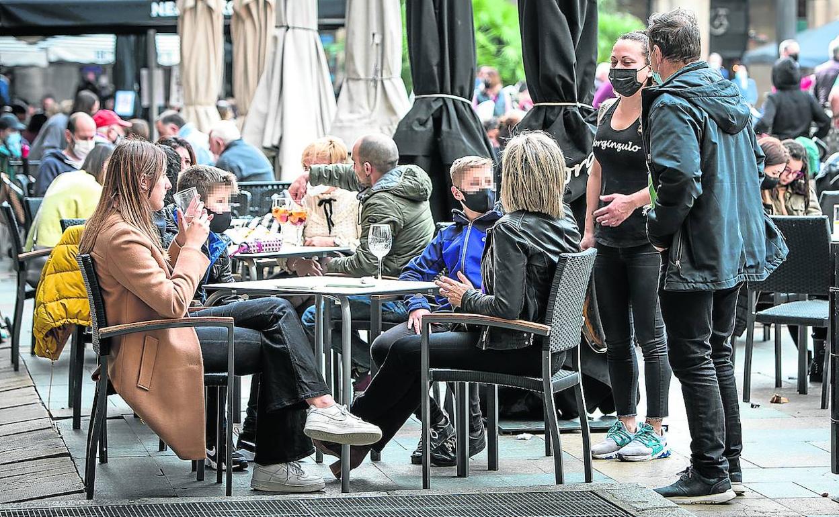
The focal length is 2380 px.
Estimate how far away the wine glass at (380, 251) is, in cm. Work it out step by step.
Edges: (380, 223), (379, 279)
Actual span: about 25.0 cm
Span in pixels = sqrt((380 - 379)^2 + (279 - 223)^2) = 56 px
Depth = focal length * actual span / span in pixels = 2380 * 25.0 / 56 = 1062.5 cm
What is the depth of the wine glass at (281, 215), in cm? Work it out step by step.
Edges: (280, 192), (283, 234)
Actual span: about 24.3 cm
Span in pixels = sqrt((283 - 280)^2 + (234 - 192)^2) = 42 px
Depth = focal length * actual span / span in pixels = 2380 * 24.3 / 42 = 1377.0 cm
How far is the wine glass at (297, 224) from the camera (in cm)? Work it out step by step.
Edges: (299, 205), (293, 245)
Actual span: about 23.5 cm
Span in pixels = sqrt((299 - 293)^2 + (245 - 205)^2) = 40 px
Depth = focal length * actual span / span in pixels = 2380 * 23.5 / 40 = 1398.2 cm
